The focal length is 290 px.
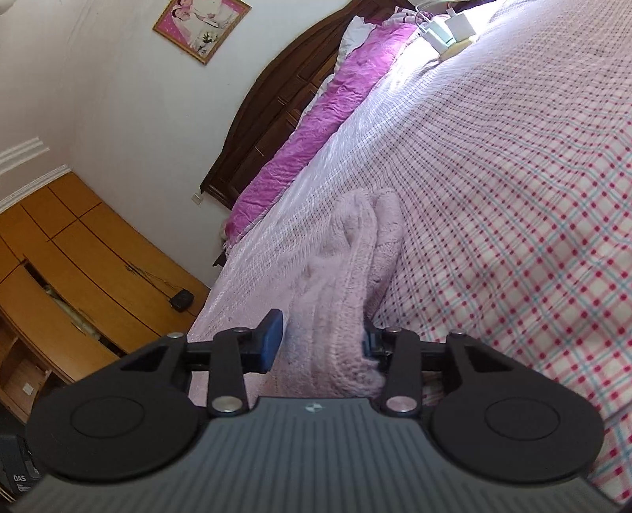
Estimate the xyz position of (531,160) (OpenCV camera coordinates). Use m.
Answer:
(0.107, -0.043, 0.113)

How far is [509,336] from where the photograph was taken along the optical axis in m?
0.077

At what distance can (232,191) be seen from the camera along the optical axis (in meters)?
2.277

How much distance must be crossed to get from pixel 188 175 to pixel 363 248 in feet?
8.230

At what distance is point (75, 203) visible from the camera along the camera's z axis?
2191 mm

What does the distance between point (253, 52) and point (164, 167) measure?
125.7 centimetres

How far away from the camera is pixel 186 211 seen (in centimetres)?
250.4

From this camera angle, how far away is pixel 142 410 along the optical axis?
0.050 m

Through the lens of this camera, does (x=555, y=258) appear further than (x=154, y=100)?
No

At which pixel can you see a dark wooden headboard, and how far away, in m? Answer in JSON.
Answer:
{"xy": [276, 106], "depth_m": 1.933}

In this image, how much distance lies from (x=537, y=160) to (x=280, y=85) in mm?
2098

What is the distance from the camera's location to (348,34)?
152.5cm

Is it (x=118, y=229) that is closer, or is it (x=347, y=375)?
(x=347, y=375)

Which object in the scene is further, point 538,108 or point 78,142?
point 78,142

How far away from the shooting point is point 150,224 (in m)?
2.616

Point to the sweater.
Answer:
(348, 268)

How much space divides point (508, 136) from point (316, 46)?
2.035 metres

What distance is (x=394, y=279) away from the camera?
0.542 ft

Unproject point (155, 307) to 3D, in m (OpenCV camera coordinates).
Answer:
(-1.432, 0.548, 2.313)
